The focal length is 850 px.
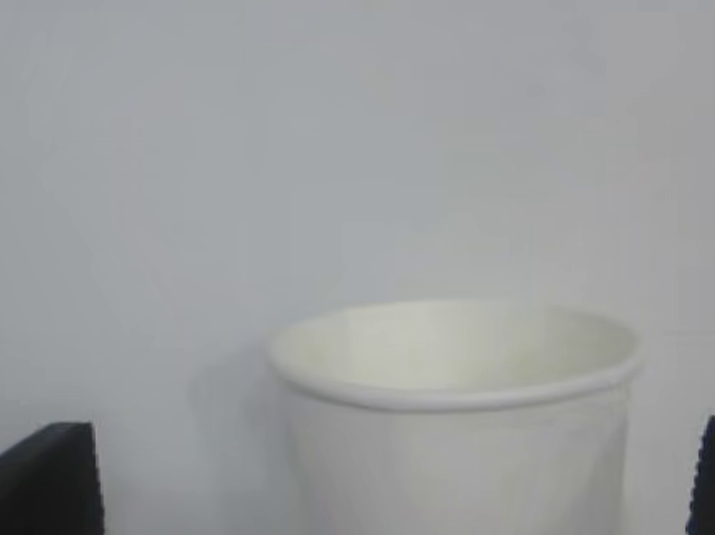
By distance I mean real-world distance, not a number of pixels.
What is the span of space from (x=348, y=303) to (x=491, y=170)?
0.136ft

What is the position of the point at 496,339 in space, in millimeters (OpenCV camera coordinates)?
(29, 15, 173)

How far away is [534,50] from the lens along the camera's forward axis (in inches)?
6.49

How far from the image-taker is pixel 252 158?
18.5 cm

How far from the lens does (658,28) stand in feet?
0.52

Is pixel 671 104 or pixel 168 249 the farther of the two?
pixel 168 249

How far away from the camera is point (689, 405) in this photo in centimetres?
16.1

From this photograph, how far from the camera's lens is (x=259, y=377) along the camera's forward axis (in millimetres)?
190

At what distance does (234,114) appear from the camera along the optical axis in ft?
0.61

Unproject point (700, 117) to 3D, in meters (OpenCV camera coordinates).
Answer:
(0.064, -0.028, 0.156)

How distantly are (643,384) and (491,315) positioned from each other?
0.03m

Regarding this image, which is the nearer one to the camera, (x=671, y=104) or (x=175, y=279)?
(x=671, y=104)

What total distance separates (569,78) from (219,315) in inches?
3.56

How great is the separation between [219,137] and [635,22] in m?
0.09

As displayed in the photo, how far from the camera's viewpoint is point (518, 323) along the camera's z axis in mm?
171

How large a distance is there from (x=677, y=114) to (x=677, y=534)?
0.267ft

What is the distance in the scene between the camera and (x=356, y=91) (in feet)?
0.58

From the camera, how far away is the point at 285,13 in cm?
18.0

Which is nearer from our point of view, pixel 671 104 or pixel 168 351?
pixel 671 104

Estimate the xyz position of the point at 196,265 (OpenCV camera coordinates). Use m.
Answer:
(-0.036, 0.000, 0.192)

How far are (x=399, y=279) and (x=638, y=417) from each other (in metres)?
0.06
